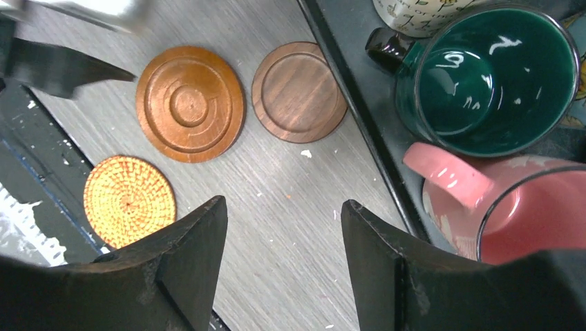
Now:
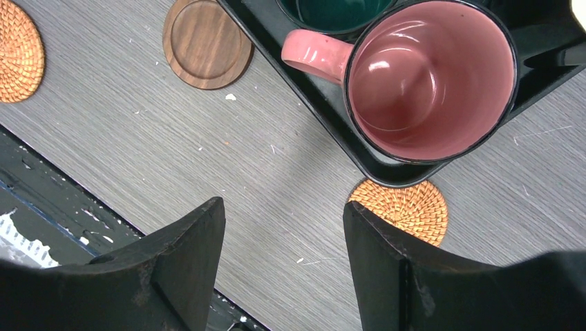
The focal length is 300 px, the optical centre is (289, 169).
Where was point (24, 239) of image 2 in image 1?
[40, 233]
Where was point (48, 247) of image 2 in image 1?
[64, 248]
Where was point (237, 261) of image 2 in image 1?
[264, 312]
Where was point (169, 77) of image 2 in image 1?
[248, 117]
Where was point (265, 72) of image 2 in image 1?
[349, 139]
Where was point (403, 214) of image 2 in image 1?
hidden
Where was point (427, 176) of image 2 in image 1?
hidden
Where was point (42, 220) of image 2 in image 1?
[66, 220]
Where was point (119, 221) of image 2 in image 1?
hidden
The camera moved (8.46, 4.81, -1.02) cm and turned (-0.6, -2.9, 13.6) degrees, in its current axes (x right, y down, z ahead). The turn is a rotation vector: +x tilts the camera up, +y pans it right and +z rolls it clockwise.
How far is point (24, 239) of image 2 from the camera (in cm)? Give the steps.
Match in image 1: (40, 233)
Lens distortion: small
Corrected for the turn = (40, 233) rotated by (0.6, 2.9, -13.6) degrees = (86, 280)
Disparity in x = 86 − 24 = 62 px
Pixels from centre = 86 − 289 = -203 px
Depth = (focal length × move right − pixels from centre × move ahead) ÷ disparity = (300 × 8.46 − (-203) × (-1.02)) ÷ 62 = (2538 − 207.06) ÷ 62 = 2330.94 ÷ 62 = 37.6 cm
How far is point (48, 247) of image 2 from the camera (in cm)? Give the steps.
Match in image 1: (64, 248)
Lens distortion: small
Corrected for the turn = (64, 248) rotated by (0.6, 2.9, -13.6) degrees = (111, 289)
Disparity in x = 111 − 48 = 63 px
Pixels from centre = 111 − 289 = -178 px
Depth = (focal length × move right − pixels from centre × move ahead) ÷ disparity = (300 × 8.46 − (-178) × (-1.02)) ÷ 63 = (2538 − 181.56) ÷ 63 = 2356.44 ÷ 63 = 37.4 cm
